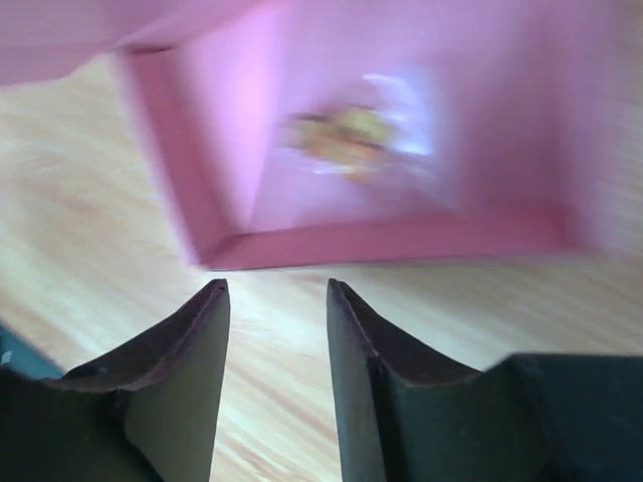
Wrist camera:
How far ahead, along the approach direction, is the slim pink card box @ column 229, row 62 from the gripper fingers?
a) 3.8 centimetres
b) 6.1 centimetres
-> b
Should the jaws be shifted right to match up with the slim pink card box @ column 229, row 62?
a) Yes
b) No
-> b
